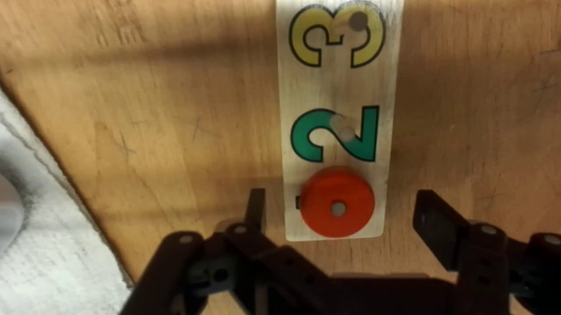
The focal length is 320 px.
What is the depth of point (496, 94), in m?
0.16
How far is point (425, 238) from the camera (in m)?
0.15
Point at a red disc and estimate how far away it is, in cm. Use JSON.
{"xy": [324, 193], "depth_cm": 15.9}
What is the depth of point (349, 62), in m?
0.15
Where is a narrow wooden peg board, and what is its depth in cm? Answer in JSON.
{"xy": [337, 89], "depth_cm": 15.6}
